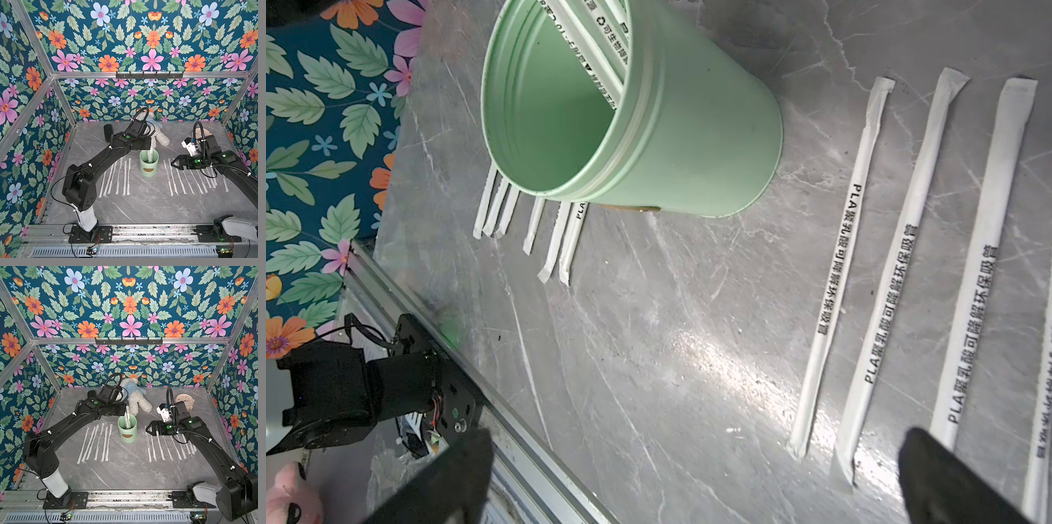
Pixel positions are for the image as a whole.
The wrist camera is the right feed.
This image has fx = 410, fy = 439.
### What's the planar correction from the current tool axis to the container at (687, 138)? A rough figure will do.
Right 1 millimeter, up 30 millimeters

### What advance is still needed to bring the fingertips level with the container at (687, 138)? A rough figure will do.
130 millimeters

